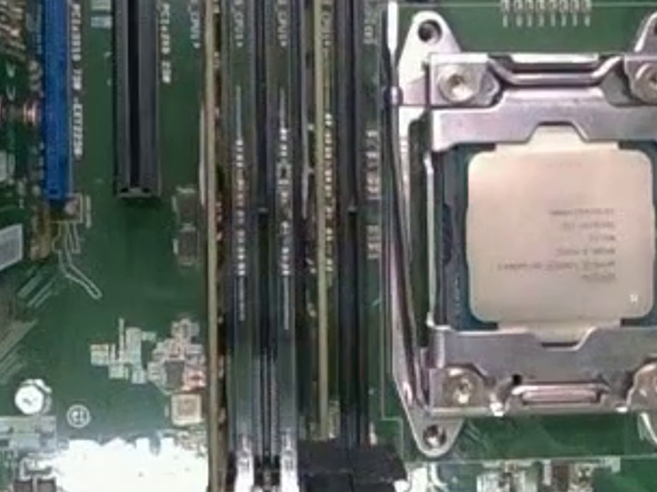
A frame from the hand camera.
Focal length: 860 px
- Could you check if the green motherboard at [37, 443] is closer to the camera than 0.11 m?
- no
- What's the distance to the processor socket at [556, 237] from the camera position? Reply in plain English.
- Somewhere near 0.20 m.
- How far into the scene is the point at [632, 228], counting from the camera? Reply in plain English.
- Roughly 0.20 m.
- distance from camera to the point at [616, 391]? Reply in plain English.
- The camera is 0.21 m from the point at [616, 391].
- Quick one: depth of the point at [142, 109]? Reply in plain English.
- 0.19 m, roughly.
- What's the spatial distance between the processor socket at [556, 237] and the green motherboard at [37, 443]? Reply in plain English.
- Around 0.13 m.
